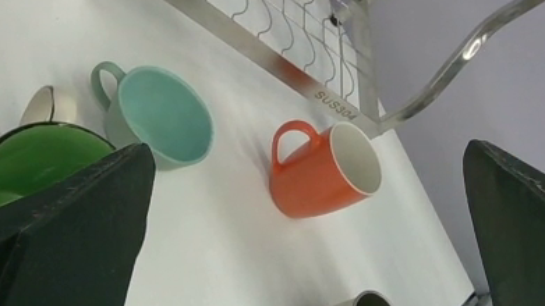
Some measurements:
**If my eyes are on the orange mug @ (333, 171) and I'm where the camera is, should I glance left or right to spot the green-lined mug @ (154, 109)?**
Left

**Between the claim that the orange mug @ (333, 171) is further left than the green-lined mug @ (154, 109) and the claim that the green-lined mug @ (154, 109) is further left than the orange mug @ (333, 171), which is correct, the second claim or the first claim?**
The second claim

